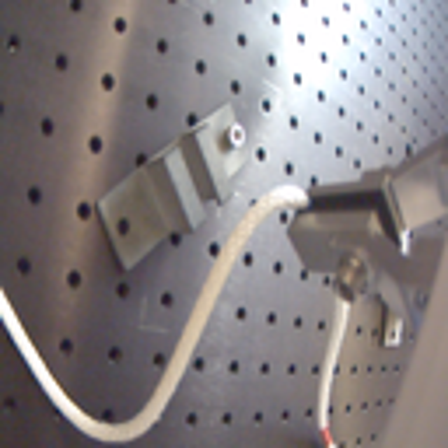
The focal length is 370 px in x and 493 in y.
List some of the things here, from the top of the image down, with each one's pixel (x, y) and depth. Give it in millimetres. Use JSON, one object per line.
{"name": "metal bracket", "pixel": [166, 194], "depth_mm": 170}
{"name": "metal bracket", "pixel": [390, 323], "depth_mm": 301}

